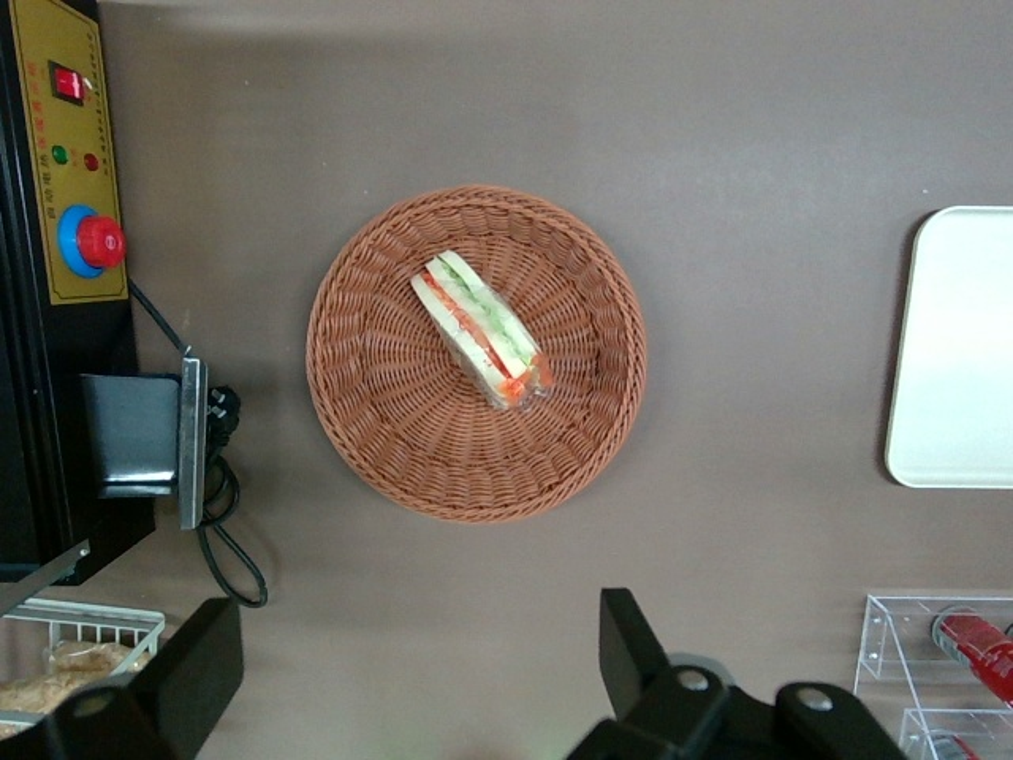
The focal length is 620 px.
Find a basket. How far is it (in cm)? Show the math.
Location: (409, 423)
Opposite edges: (307, 353), (644, 353)
Apparent size = 644 - 307 = 337 px
True size ≈ 29.2 cm
Distance = focal length · true size / apparent size = 620 · 29.2 / 337 = 53.7 cm
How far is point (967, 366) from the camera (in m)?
0.582
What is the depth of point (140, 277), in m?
0.574
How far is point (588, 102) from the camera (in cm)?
54.2
